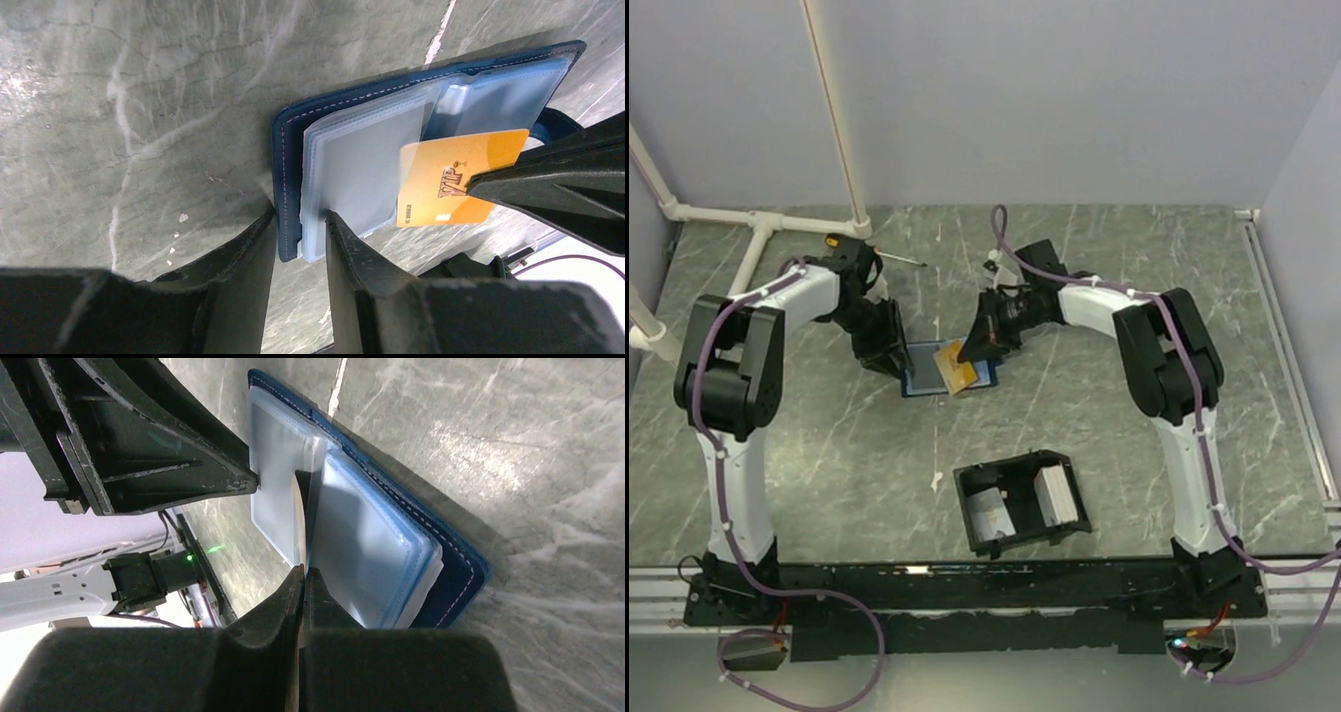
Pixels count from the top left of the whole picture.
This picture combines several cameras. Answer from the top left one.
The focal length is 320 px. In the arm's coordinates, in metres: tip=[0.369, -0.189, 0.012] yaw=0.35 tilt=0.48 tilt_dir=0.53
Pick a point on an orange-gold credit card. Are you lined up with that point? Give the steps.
Orange-gold credit card: pixel (449, 181)
Where the gripper would land: (298, 216)
Gap right in the image ≈ 0.079 m
Gap up in the image ≈ 0.002 m
Image right, in the arm's axes = (cos(yaw), sin(yaw)) = (cos(0.35), sin(0.35)) = (0.939, 0.343)
Image up, in the arm's axes = (-sin(yaw), cos(yaw)) = (-0.343, 0.939)
Move = gap right × image right + gap up × image up = 0.079 × (0.939, 0.343) + 0.002 × (-0.343, 0.939) = (0.073, 0.029) m
New position = tip + move = (0.369, -0.189) + (0.073, 0.029) = (0.442, -0.160) m
Length of the move = √(0.073² + 0.029²) = 0.079 m
Lined up (within 0.02 m)? 0.079 ≥ 0.02, so no
